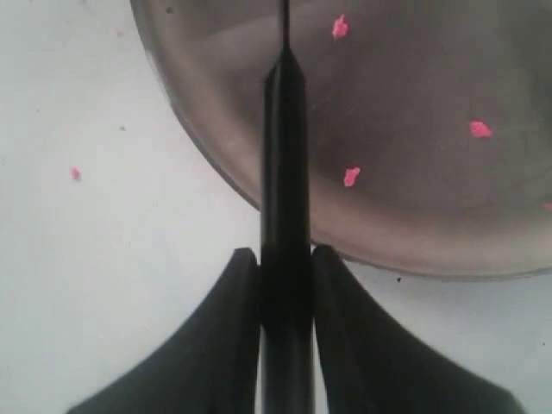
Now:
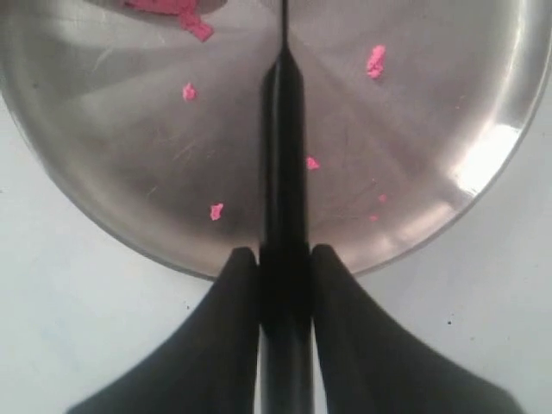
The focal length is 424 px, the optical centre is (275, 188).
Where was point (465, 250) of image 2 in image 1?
out of view
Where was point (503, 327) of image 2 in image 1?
out of view
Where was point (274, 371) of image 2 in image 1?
moved
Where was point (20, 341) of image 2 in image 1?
[144, 289]
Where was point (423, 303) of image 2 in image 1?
out of view
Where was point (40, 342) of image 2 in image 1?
[164, 292]
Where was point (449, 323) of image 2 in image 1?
out of view
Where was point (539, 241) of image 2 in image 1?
out of view
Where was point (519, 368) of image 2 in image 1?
out of view
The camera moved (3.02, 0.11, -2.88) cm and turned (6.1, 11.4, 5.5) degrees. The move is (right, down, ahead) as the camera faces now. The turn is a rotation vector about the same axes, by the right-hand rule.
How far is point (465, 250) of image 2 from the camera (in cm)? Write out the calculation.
Same point in image 1: out of view, so can't triangulate
Depth by eye ≈ 23.4 cm
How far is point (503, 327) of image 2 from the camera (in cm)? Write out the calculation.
Same point in image 1: out of view, so can't triangulate
Depth by eye ≈ 24.2 cm
